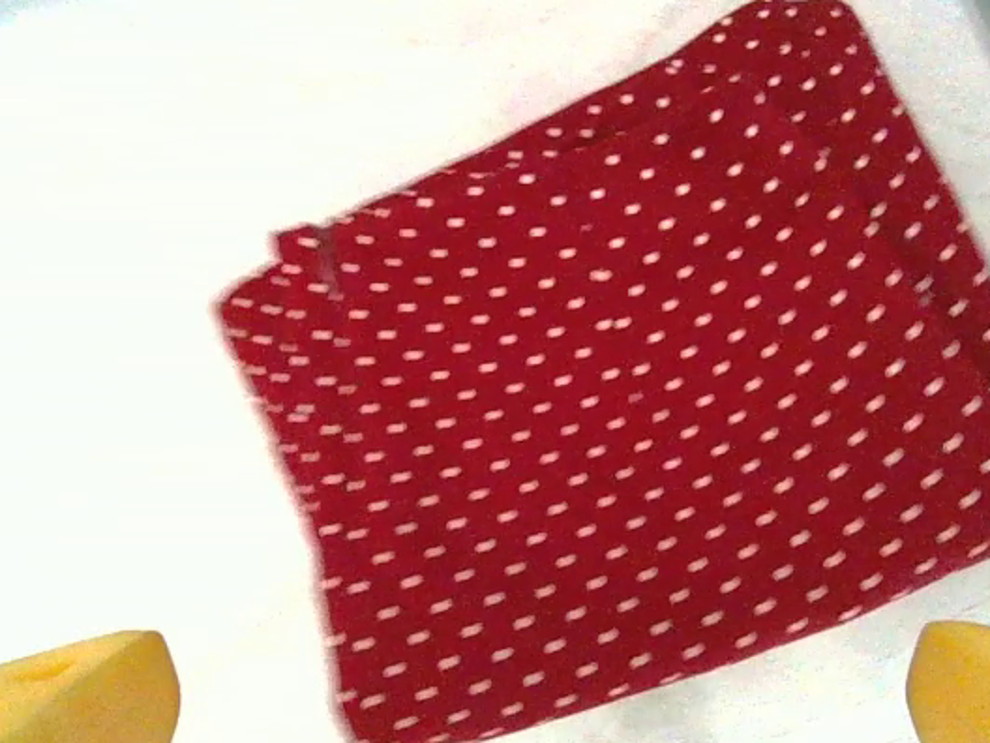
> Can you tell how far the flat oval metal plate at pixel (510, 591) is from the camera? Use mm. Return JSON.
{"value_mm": null}
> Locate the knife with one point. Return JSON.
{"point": null}
